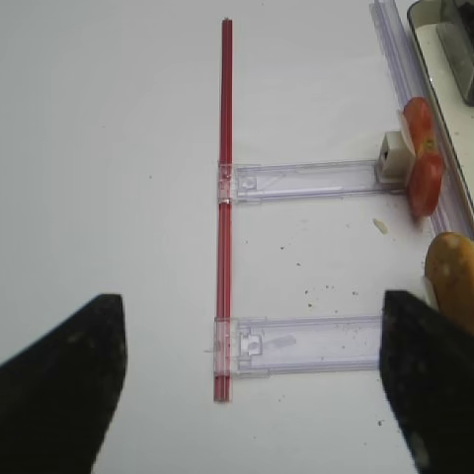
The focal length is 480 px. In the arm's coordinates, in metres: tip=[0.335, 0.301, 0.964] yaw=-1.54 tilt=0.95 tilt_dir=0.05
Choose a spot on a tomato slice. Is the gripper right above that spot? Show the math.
Tomato slice: pixel (425, 180)
Where the gripper would land: (262, 448)
Gap right in the image ~ 0.119 m
Gap up in the image ~ 0.162 m
Image right, in the arm's axes = (cos(yaw), sin(yaw)) = (cos(-1.54), sin(-1.54)) = (0.031, -1.000)
Image up, in the arm's axes = (-sin(yaw), cos(yaw)) = (1.000, 0.031)
Move = gap right * image right + gap up * image up = 0.119 * (0.031, -1.000) + 0.162 * (1.000, 0.031) = (0.166, -0.114) m
Goal = tip + move = (0.335, 0.301) + (0.166, -0.114) = (0.501, 0.187) m
Distance to move = sqrt(0.166**2 + (-0.114)**2) = 0.201 m
Lined up (within 0.02 m)? 0.201 >= 0.02, so no
